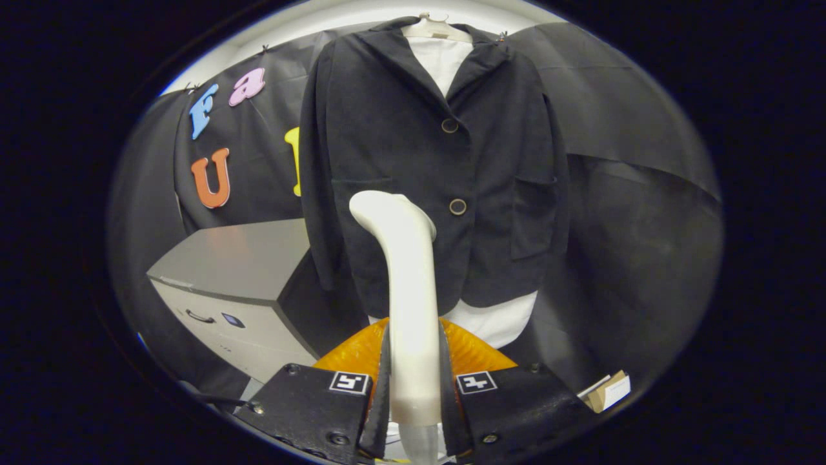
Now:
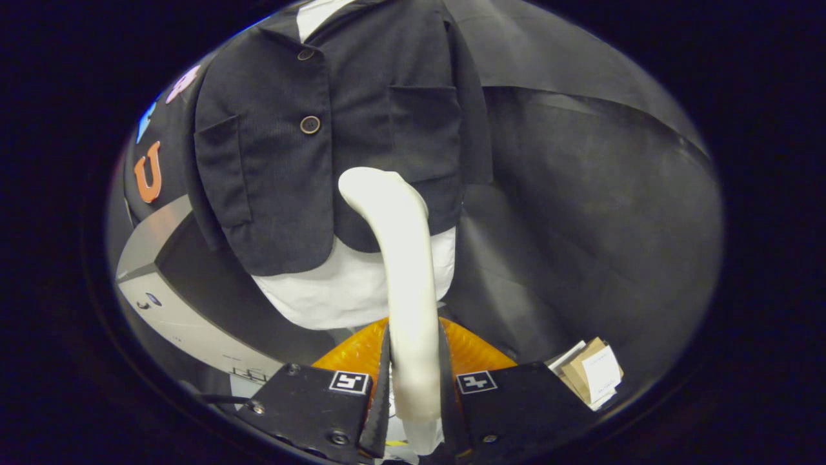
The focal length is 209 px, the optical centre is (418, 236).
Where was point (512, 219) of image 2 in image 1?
[569, 275]
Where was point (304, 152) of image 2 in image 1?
[451, 230]
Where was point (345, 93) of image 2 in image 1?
[485, 182]
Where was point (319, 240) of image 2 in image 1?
[447, 297]
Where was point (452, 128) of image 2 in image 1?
[549, 214]
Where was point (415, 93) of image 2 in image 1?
[531, 186]
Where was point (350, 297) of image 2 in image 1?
hidden
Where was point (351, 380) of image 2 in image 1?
on the gripper
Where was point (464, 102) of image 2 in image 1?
[556, 188]
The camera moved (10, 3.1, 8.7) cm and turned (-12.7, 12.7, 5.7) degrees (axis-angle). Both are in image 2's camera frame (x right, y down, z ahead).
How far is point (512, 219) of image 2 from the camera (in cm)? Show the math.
In image 1: (569, 275)
Lens distortion: too large to triangulate
Depth ≈ 59.5 cm
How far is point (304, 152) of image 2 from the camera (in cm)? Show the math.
In image 1: (451, 230)
Lens distortion: too large to triangulate
Depth ≈ 17.6 cm
